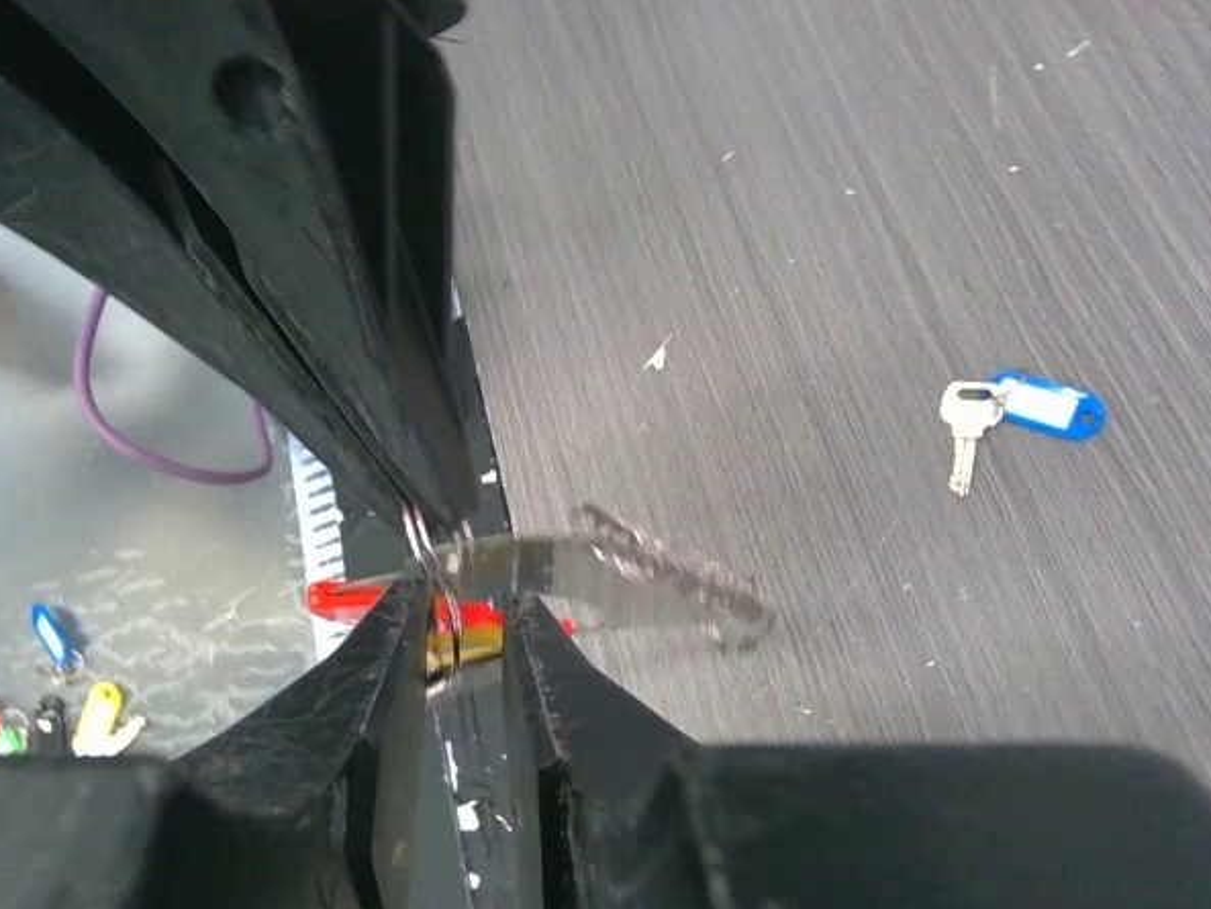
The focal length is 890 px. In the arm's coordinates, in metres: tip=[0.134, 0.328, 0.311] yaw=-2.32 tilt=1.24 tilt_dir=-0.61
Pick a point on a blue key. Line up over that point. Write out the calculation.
Blue key: pixel (1052, 407)
Where the gripper would land: (714, 734)
Gap right in the image: about 0.159 m
Gap up in the image: about 0.132 m
Image right, in the arm's axes = (cos(yaw), sin(yaw)) = (cos(-2.32), sin(-2.32)) = (-0.681, -0.732)
Image up, in the arm's axes = (-sin(yaw), cos(yaw)) = (0.732, -0.681)
Move = gap right * image right + gap up * image up = 0.159 * (-0.681, -0.732) + 0.132 * (0.732, -0.681) = (-0.012, -0.206) m
Goal = tip + move = (0.134, 0.328) + (-0.012, -0.206) = (0.122, 0.122) m
Distance to move = sqrt((-0.012)^2 + (-0.206)^2) = 0.206 m
Lined up already (within 0.02 m)? 0.206 >= 0.02, so no
